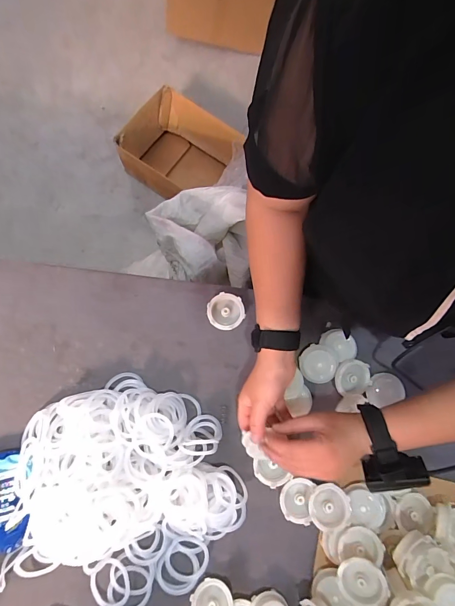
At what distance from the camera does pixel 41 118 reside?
64.84 inches

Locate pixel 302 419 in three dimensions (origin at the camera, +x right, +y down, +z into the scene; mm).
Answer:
(91, 142, 407)

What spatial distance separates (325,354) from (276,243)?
20.6cm

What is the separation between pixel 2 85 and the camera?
1469mm

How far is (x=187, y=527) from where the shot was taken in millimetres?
450

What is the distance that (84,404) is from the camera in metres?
0.478

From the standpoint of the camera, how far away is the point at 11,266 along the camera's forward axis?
0.564 metres

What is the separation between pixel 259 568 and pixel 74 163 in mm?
1584

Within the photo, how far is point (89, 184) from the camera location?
147.5cm

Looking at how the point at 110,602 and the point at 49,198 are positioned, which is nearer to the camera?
the point at 110,602

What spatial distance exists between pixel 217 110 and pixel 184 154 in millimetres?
462

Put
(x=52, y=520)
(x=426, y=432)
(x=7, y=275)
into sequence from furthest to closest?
(x=7, y=275)
(x=52, y=520)
(x=426, y=432)

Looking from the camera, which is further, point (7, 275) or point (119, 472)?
point (7, 275)

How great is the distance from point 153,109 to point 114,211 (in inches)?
17.13

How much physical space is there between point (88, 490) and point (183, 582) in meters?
0.186

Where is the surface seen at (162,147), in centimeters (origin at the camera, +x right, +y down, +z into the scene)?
(-27.4, -65.9, 145.3)

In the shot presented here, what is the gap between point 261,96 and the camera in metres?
0.327

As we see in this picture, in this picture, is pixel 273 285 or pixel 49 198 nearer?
pixel 273 285

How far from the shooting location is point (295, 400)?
51.0 cm

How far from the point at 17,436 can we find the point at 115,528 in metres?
0.201

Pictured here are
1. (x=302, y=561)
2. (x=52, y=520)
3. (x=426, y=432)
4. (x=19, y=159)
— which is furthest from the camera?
(x=19, y=159)

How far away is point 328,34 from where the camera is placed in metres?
0.208

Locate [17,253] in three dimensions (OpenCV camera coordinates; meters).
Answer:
(-0.887, -0.210, 1.443)
